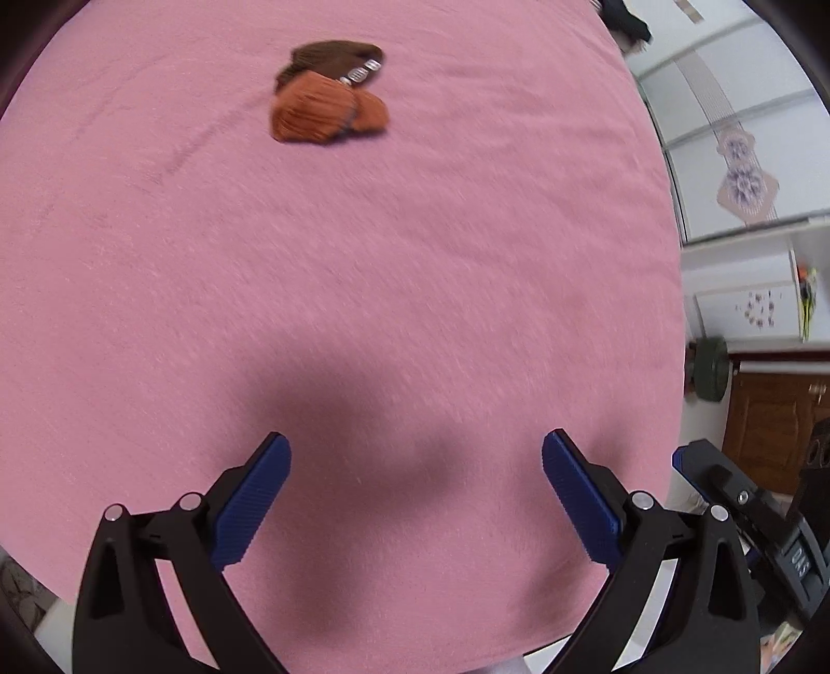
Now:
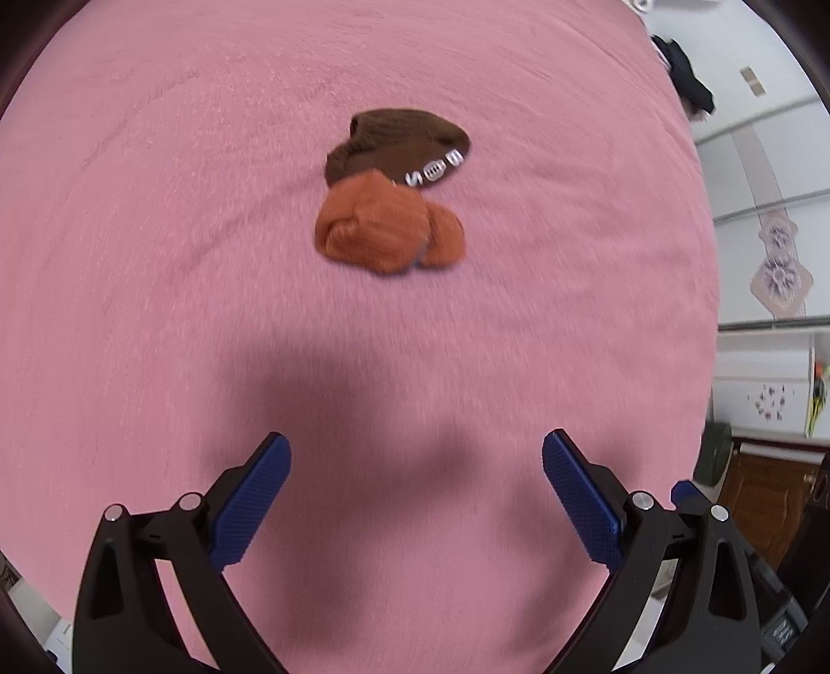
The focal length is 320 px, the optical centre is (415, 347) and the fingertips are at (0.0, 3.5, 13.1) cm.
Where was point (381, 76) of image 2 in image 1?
[310, 29]
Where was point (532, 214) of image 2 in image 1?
[447, 97]
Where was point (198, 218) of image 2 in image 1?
[179, 137]
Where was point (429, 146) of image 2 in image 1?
[351, 60]
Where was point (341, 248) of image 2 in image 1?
[290, 124]
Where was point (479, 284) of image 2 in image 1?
[407, 144]
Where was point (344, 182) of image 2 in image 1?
[287, 86]
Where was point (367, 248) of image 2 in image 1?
[309, 119]
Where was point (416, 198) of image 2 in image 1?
[343, 86]
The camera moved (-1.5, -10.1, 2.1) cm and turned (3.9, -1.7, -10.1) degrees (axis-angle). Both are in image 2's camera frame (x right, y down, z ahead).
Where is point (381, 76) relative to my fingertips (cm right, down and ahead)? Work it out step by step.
Same point in image 1: (310, 29)
Lens distortion: too large to triangulate
Depth by eye ≈ 18.2 cm
Right of the camera ≈ -2.7 cm
Down from the camera ≈ -21.2 cm
Offset = (right, down, depth) - fingertips = (-2.7, -21.2, 18.2) - (0.0, 3.5, 13.1) = (-2.7, -24.7, 5.1) cm
Between the fingers? no
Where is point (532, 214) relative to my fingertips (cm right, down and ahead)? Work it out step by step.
Same point in image 1: (447, 97)
Lens distortion: too large to triangulate
Depth by eye ≈ 21.5 cm
Right of the camera ≈ 8.8 cm
Down from the camera ≈ -10.0 cm
Offset = (right, down, depth) - fingertips = (8.8, -10.0, 21.5) - (0.0, 3.5, 13.1) = (8.8, -13.5, 8.4) cm
Between the fingers? no
